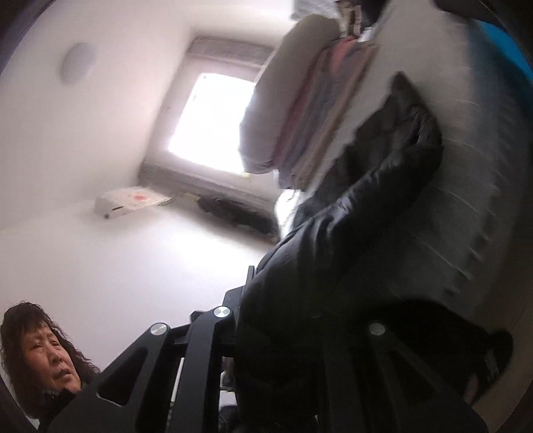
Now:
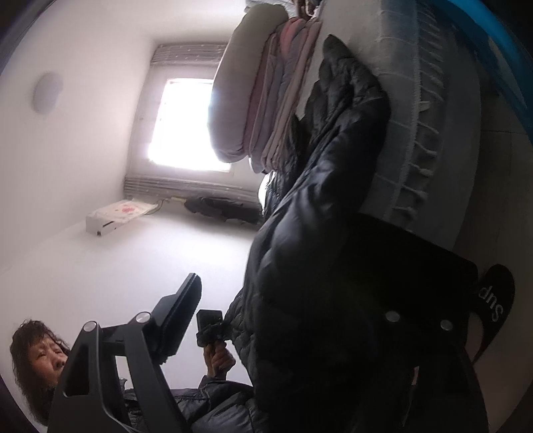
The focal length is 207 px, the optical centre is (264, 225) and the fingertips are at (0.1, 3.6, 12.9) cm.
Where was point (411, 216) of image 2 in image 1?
[454, 294]
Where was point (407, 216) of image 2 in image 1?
[451, 294]
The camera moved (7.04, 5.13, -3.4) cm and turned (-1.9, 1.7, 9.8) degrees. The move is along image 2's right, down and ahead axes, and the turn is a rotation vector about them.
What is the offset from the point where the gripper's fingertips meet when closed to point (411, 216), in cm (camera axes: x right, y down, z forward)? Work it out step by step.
Match in image 1: (454, 294)
Lens distortion: too large to triangulate
Estimated depth ≈ 19.6 cm
Right of the camera ≈ 17.1 cm
Down from the camera ≈ -1.0 cm
Offset = (right, down, depth) - fingertips = (17.1, -1.0, 19.6) - (0.1, 3.6, 12.9) = (17.0, -4.6, 6.7) cm
Between the fingers? no
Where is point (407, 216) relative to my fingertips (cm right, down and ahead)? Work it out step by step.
Match in image 1: (451, 294)
Lens distortion: too large to triangulate
Estimated depth ≈ 19.8 cm
Right of the camera ≈ 16.6 cm
Down from the camera ≈ -1.0 cm
Offset = (right, down, depth) - fingertips = (16.6, -1.0, 19.8) - (0.1, 3.6, 12.9) = (16.5, -4.6, 6.9) cm
Between the fingers? no
